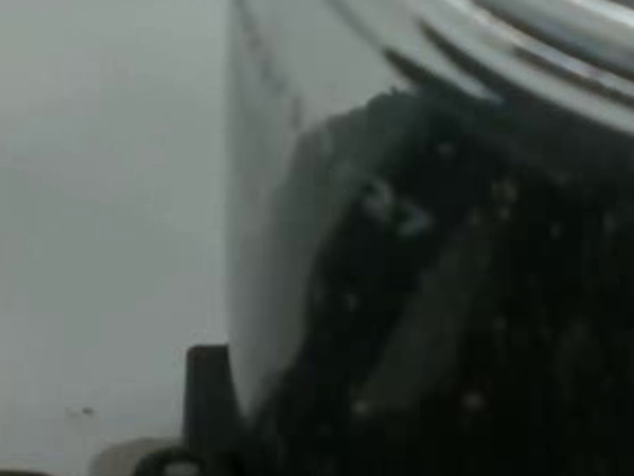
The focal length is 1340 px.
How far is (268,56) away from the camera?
10.68 inches

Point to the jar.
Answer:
(543, 172)

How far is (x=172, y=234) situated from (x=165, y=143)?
20 mm

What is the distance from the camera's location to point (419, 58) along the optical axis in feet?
0.891

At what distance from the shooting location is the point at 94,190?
0.254m

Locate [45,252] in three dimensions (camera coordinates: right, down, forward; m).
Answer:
(-0.050, 0.003, 0.246)

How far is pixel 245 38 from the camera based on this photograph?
273mm

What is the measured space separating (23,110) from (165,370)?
6.2 centimetres

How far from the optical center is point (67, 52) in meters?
0.267

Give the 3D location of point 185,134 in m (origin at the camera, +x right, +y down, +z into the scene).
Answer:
(-0.026, -0.020, 0.262)

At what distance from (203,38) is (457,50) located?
2.01 inches

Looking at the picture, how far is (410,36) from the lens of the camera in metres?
0.273

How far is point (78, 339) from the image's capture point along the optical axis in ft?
0.785

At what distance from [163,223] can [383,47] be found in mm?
59

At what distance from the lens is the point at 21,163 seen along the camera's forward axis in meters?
0.254
